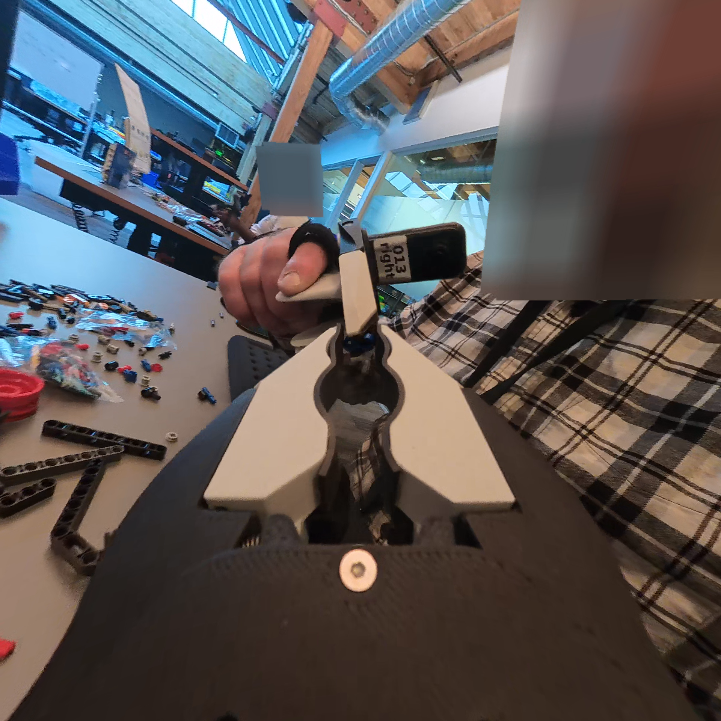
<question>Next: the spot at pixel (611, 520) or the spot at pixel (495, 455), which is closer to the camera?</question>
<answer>spot at pixel (495, 455)</answer>
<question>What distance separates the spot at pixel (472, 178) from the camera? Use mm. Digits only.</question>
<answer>3609</answer>
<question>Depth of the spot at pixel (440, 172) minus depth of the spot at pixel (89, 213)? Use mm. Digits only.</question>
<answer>1771</answer>
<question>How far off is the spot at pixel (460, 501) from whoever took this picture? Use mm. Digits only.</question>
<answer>63</answer>
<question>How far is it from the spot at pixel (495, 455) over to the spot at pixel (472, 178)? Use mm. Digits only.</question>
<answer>4360</answer>
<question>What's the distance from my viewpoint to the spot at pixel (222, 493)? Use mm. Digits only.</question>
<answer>65</answer>
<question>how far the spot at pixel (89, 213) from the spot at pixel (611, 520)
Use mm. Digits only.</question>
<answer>3155</answer>
